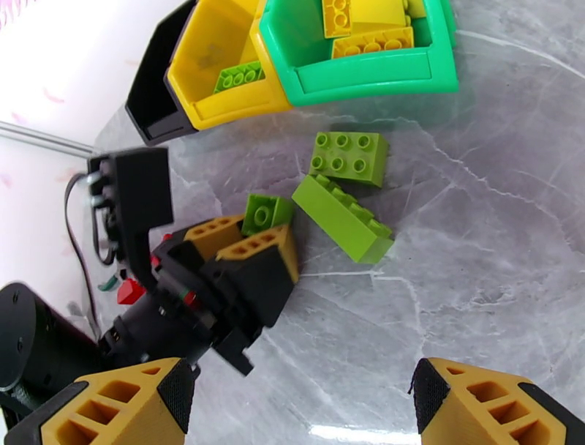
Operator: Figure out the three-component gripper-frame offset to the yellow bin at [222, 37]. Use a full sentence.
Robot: To touch the yellow bin at [222, 37], the robot must shift its gripper 8.8 centimetres left, 13.6 centimetres up and 28.7 centimetres forward.
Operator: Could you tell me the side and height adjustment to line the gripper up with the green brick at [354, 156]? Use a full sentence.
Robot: The planar move that aligns the end effector with the green brick at [354, 156] is 3.2 centimetres right and 3.5 centimetres up.
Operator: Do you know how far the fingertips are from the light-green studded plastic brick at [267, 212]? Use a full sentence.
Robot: The light-green studded plastic brick at [267, 212] lies roughly 14.7 centimetres from the fingertips.
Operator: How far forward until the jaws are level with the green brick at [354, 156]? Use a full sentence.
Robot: The along-axis distance from the fingertips to the green brick at [354, 156] works out to 13.3 centimetres.
